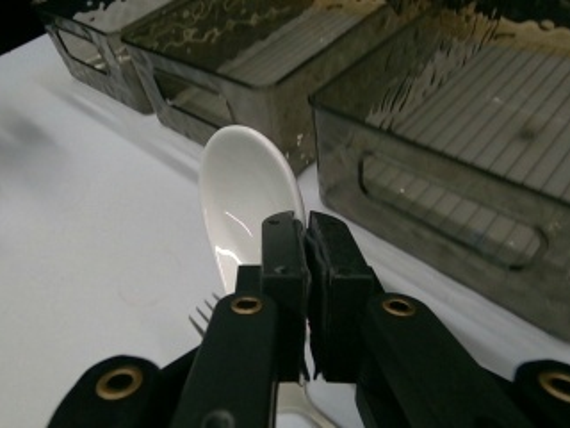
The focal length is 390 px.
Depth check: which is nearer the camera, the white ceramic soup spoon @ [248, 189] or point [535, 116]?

white ceramic soup spoon @ [248, 189]

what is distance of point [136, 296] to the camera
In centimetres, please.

22.0

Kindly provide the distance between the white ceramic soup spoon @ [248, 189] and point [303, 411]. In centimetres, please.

9.7

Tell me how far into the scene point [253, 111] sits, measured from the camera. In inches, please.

8.8

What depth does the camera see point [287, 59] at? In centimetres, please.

37.2

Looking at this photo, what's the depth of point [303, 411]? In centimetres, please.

16.4

